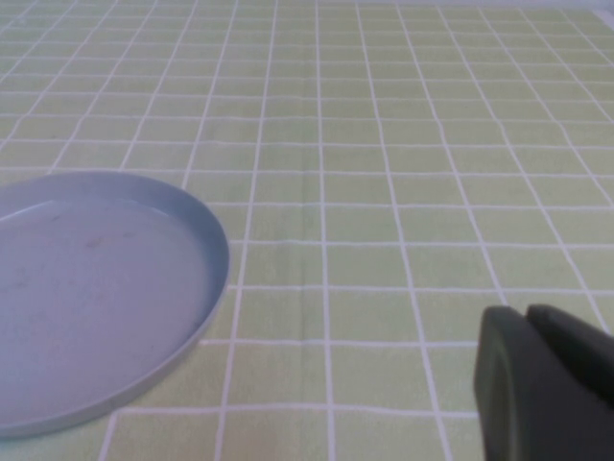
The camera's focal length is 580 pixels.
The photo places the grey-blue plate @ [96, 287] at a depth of 33.6 cm.
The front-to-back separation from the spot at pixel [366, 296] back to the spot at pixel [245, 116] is 17.0 cm.
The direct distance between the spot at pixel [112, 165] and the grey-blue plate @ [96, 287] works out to 13.7 cm.
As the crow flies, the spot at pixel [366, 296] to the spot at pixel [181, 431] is 12.7 cm.
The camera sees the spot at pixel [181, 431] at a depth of 26.5 cm.
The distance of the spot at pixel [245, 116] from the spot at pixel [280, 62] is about 12.2 cm.
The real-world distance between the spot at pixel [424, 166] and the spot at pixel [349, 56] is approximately 22.1 cm.
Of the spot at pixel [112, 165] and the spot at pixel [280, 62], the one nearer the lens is the spot at pixel [112, 165].
